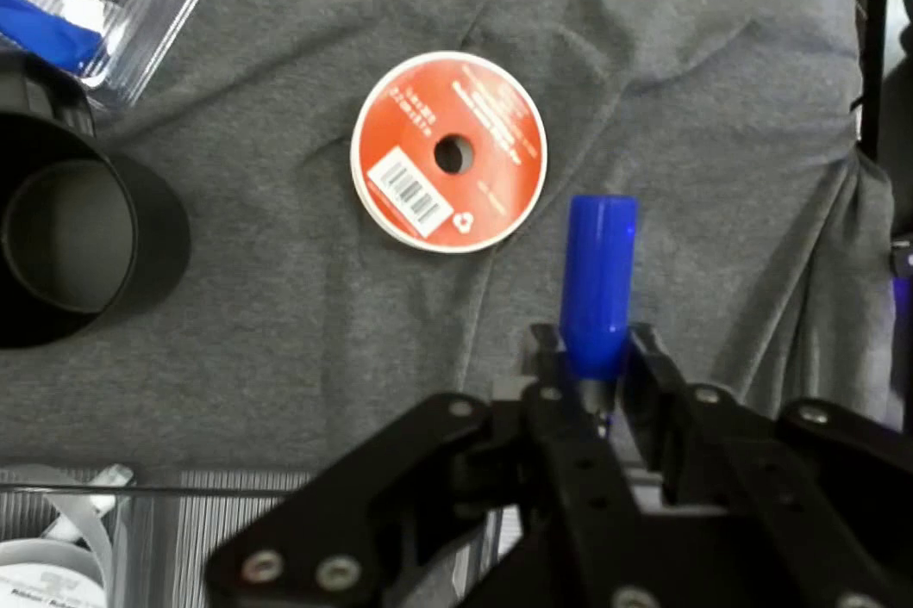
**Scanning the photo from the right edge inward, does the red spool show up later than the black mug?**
No

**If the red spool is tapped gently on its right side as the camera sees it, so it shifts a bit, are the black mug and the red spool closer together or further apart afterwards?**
Closer together

